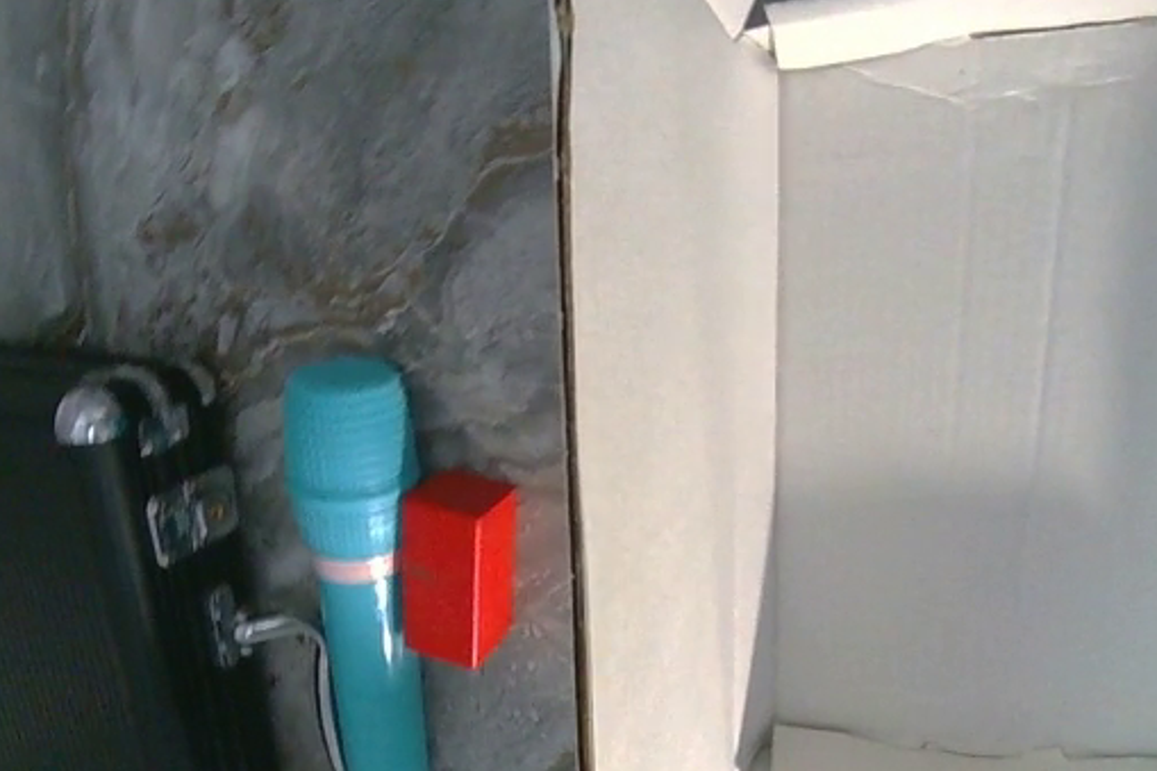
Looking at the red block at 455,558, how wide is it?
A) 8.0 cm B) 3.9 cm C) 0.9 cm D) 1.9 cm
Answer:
B)
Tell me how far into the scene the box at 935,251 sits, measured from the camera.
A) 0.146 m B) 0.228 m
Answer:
B)
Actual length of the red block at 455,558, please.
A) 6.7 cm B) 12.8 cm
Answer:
A)
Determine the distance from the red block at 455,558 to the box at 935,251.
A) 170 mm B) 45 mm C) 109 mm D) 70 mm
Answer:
A)
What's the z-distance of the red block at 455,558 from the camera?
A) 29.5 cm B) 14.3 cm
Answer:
A)
